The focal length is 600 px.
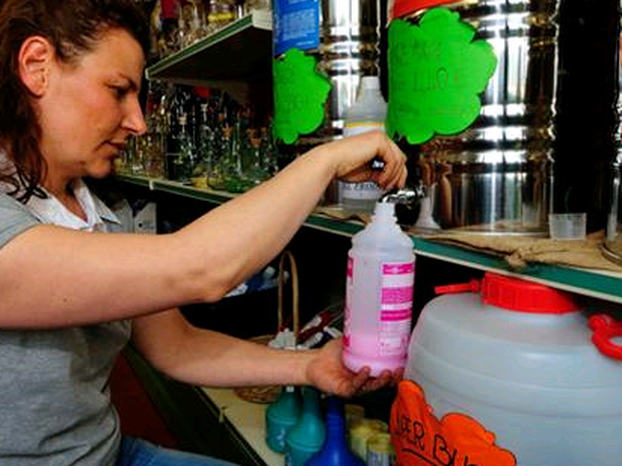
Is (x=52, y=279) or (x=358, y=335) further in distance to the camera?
(x=358, y=335)

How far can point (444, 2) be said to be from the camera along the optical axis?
31.1 inches

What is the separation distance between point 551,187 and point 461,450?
1.17 ft

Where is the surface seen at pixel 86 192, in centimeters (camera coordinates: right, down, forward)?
(-47, -9, 125)

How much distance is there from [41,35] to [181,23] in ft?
5.28

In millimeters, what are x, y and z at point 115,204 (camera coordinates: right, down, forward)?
(-582, -87, 1788)

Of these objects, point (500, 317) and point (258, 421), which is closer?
point (500, 317)

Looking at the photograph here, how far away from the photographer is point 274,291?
6.79 feet

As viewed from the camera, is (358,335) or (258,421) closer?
(358,335)

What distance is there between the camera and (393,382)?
97 cm

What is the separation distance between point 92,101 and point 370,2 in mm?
560

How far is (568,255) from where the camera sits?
0.68 meters

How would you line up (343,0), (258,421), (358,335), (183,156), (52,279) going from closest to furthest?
1. (52,279)
2. (358,335)
3. (343,0)
4. (258,421)
5. (183,156)

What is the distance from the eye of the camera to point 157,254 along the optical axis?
0.78 meters

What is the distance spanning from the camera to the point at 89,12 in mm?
1037

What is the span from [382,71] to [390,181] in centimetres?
37

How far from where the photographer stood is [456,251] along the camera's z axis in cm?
80

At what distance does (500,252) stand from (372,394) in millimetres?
847

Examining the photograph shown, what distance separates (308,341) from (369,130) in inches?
28.7

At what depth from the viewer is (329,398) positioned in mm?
1210

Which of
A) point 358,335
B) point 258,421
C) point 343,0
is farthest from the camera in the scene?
point 258,421

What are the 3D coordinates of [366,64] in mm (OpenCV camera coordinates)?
(109, -337, 1191)

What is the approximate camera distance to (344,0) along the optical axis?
1.16m
